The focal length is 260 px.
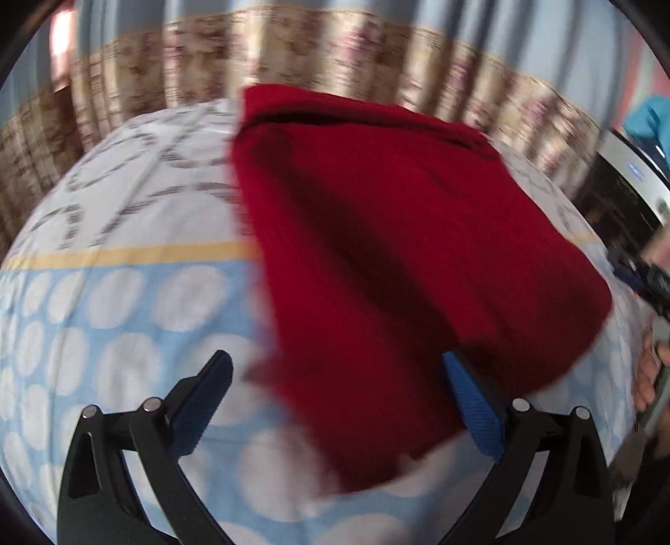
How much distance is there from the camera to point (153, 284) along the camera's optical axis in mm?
140

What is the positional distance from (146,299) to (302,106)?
285 mm

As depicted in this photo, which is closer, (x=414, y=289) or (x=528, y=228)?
(x=414, y=289)

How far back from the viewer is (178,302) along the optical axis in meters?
0.136

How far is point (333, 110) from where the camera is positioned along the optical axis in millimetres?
292

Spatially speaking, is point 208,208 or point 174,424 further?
point 208,208

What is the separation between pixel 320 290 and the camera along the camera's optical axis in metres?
0.143

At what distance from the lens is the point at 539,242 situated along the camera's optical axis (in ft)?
0.707

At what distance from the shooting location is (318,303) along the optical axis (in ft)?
0.456

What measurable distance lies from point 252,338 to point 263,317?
14 millimetres

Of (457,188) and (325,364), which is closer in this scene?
(325,364)

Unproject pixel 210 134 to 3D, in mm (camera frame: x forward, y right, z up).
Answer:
(293, -177, 199)

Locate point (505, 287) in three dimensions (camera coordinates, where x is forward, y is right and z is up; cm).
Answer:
(16.9, 13.2, -0.9)

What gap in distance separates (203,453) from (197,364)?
0.157 feet

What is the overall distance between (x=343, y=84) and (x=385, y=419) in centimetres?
69.3

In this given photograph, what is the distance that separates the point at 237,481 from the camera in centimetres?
8.3

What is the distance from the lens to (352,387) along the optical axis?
117 mm
